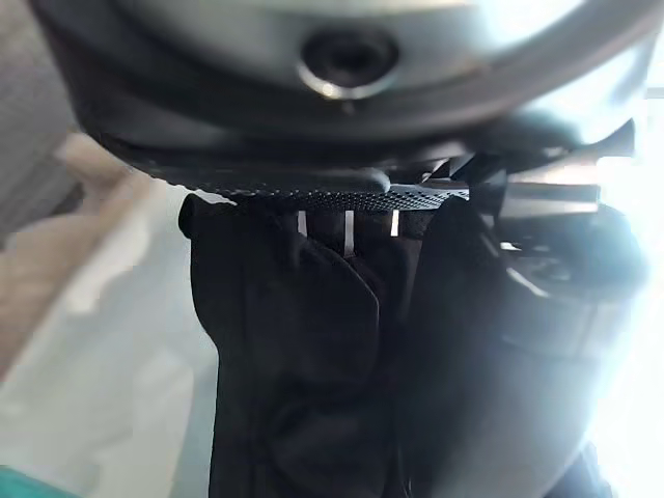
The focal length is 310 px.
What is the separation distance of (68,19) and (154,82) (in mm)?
11

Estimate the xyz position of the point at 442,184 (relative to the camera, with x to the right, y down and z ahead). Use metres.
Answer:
(0.022, -0.018, 0.069)

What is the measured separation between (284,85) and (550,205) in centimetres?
4.4

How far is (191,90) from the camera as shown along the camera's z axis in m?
0.044

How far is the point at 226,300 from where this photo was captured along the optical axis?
9.3 centimetres

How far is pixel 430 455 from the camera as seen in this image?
0.065 meters

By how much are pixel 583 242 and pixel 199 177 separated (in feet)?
0.235

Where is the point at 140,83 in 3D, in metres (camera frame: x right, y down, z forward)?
(-0.029, -0.026, 0.044)

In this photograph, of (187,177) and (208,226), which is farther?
(208,226)

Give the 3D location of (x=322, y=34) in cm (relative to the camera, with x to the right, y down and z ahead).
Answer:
(-0.3, -2.8, 3.7)

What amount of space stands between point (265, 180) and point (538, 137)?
49mm

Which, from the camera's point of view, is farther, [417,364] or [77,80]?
[417,364]

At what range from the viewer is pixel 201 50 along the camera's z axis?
0.128 feet

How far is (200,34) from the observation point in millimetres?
37

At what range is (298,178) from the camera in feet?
0.203

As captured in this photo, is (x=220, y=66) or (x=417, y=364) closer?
(x=220, y=66)

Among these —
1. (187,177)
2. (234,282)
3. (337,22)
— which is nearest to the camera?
(337,22)

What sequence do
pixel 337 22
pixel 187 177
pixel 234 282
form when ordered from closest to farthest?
pixel 337 22
pixel 187 177
pixel 234 282

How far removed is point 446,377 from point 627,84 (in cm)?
5.2

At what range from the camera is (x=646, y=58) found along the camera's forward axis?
36 millimetres

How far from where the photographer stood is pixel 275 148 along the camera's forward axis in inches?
2.08

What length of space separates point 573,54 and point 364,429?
8.5cm

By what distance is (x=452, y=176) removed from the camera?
0.065m
